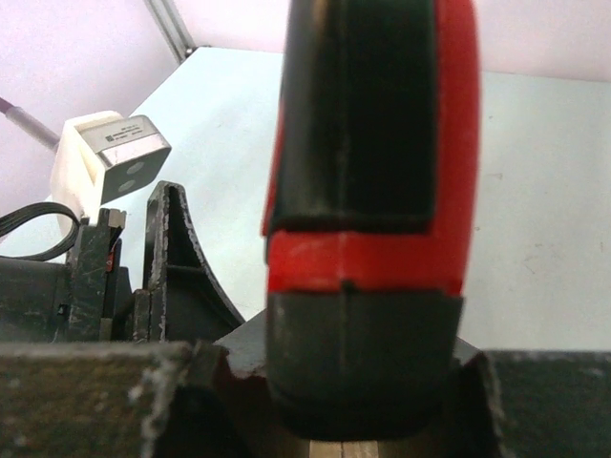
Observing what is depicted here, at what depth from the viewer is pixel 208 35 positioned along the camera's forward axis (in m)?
0.711

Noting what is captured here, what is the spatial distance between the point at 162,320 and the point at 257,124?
43.5 cm

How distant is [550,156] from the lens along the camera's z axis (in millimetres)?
404

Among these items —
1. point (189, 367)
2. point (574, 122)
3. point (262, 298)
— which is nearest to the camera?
point (189, 367)

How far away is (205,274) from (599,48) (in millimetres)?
508

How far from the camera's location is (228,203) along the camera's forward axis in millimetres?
474

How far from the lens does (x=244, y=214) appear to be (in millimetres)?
459

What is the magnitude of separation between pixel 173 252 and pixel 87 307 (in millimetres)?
38

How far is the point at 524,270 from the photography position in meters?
0.339

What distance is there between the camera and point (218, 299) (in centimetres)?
18.6

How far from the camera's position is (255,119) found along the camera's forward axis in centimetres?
55.8

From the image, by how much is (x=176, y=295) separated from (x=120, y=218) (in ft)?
0.149

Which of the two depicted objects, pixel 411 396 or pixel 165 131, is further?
pixel 165 131

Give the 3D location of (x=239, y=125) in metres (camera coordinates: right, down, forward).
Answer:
(-0.087, -0.138, 0.559)

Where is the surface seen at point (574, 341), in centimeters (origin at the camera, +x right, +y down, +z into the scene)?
(20.6, 8.6, 29.5)

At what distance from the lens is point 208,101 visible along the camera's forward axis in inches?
24.09

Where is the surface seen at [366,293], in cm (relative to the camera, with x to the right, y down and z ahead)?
(0.7, 0.7, 4.4)

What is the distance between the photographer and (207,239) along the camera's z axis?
0.450 meters

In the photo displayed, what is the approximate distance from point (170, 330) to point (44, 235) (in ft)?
1.412

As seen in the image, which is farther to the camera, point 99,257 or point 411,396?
point 99,257

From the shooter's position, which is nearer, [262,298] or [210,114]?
[262,298]

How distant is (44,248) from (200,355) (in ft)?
1.798

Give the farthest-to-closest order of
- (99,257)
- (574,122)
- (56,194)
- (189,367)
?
(574,122), (56,194), (99,257), (189,367)
